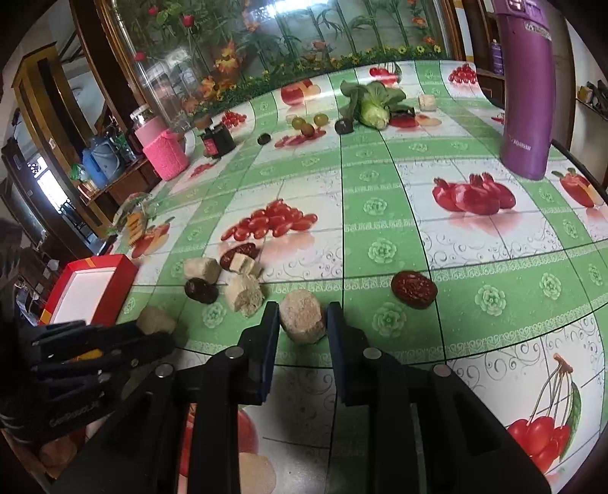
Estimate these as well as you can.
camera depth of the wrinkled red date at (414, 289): 11.7 cm
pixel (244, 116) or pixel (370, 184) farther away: Pixel (244, 116)
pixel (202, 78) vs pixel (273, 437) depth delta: 84.7 cm
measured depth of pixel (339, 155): 26.7 cm
